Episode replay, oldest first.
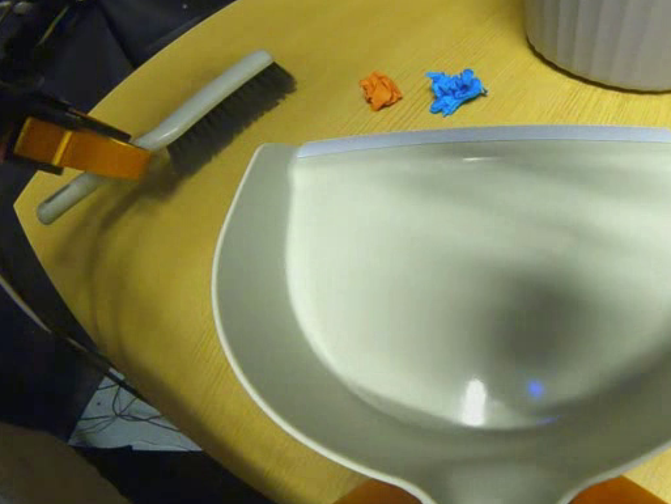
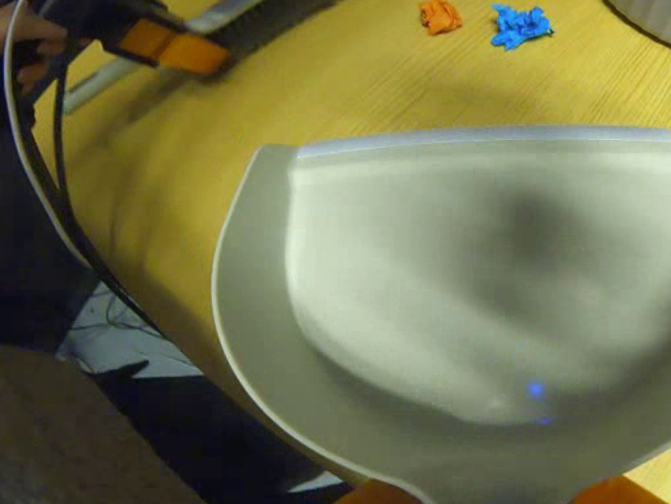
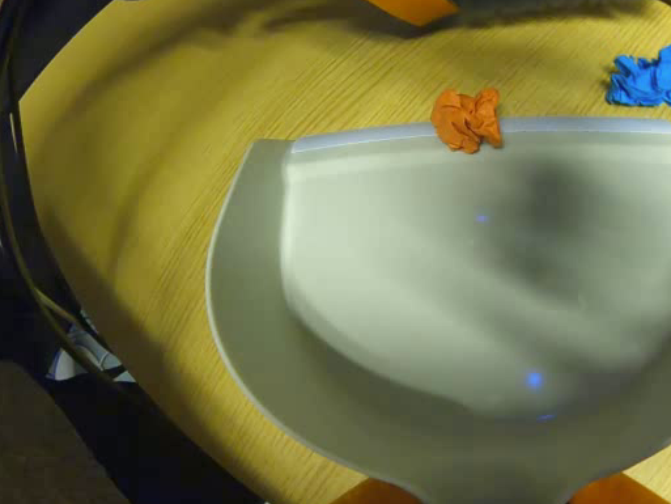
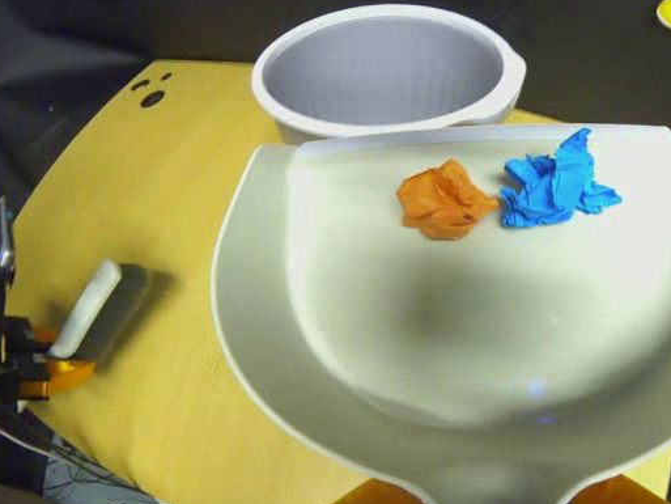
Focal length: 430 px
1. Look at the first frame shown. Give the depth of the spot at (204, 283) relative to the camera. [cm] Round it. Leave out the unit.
31
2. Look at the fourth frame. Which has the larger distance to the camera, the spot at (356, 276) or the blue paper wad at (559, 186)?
spot at (356, 276)
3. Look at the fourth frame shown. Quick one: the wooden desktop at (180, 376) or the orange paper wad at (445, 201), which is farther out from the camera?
wooden desktop
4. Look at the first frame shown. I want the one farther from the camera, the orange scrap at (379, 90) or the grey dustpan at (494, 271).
orange scrap
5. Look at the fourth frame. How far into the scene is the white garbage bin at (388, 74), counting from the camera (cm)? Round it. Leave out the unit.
45
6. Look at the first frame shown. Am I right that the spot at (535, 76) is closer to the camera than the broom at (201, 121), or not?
yes
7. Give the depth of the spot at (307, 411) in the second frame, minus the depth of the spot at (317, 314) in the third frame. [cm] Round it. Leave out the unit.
-5
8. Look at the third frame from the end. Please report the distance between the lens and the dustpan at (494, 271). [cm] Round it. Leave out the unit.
16
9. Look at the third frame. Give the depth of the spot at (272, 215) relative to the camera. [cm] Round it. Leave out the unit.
20
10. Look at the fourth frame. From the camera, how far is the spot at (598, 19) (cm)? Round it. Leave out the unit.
32
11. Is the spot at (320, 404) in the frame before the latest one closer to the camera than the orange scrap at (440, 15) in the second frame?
yes
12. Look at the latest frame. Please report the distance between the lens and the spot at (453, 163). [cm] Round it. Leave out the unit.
17
